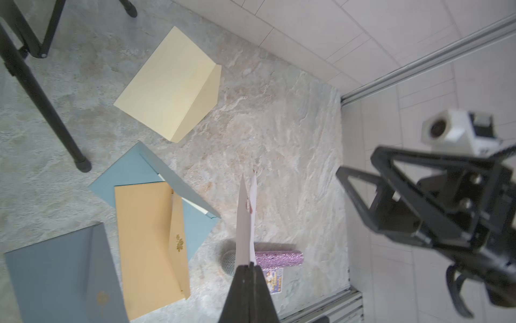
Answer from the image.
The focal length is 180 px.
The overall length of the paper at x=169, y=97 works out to 0.210 metres.
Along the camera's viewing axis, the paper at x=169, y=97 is 0.373 metres out.
